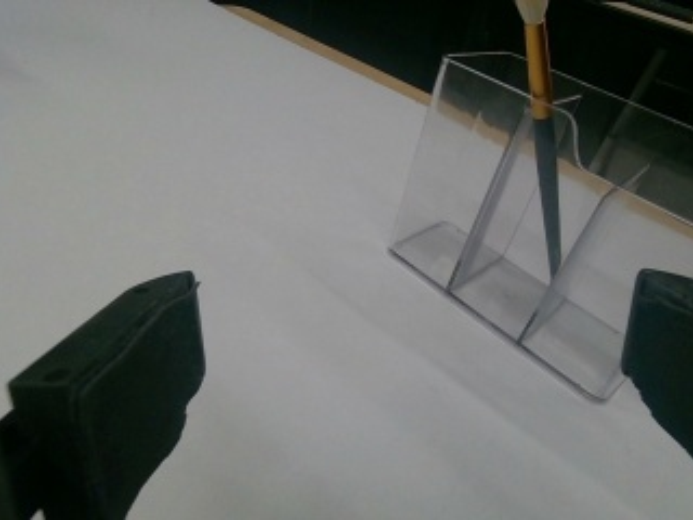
Taking depth into account, the spot at (475, 202) and the spot at (198, 397) are 0.135 m apart.
Taking depth into account, the spot at (204, 497) and the spot at (386, 373) are 0.079 m apart.
Taking depth into account, the spot at (414, 228) and the spot at (219, 167) are 0.129 m apart.
The distance between the camera and the spot at (414, 228) comes out to 0.234 m.
The spot at (198, 397) is at a depth of 0.166 m.
From the viewpoint of this photo, the spot at (386, 373) is 0.188 m away.
Of the spot at (475, 202) and the spot at (590, 74), the one farther from the camera is the spot at (590, 74).
